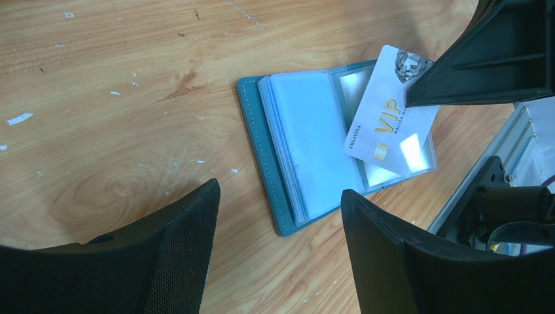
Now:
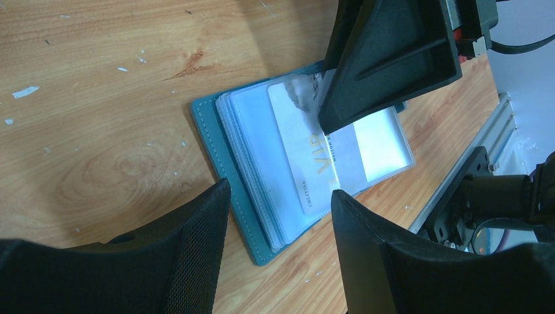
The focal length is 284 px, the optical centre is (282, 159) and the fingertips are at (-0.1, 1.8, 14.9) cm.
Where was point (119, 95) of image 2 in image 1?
[111, 118]
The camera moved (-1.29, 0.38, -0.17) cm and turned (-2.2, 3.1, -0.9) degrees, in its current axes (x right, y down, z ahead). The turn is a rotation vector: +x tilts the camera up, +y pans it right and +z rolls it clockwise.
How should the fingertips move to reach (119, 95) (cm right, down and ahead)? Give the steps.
Same point in image 1: (111, 118)
Lens distortion: small
With the camera's turn undone = (111, 118) rotated by (2.2, -3.1, 0.9) degrees = (89, 102)
Shift in x = 89 − 119 = -30 px
Pixels from centre = 89 − 282 = -193 px
Depth = (focal length × move right − pixels from centre × move ahead) / shift = (284 × (-1.29) − (-193) × (-0.17)) / (-30) = (-366.36 − 32.81) / (-30) = -399.17 / (-30) = 13.3 cm
Right of the camera = (x − centre x) × depth / focal length = (119 − 282) × 13.3 / 284 = -7.6 cm
Down from the camera = (y − centre y) × depth / focal length = (95 − 159) × 13.3 / 284 = -3.0 cm
From the fingertips = (right, down, depth) − fingertips = (-7.6, -3.0, 13.3) − (-0.1, 1.8, 14.9) = (-7.5, -4.8, -1.6) cm
Would closing now pinch that exact spot? no
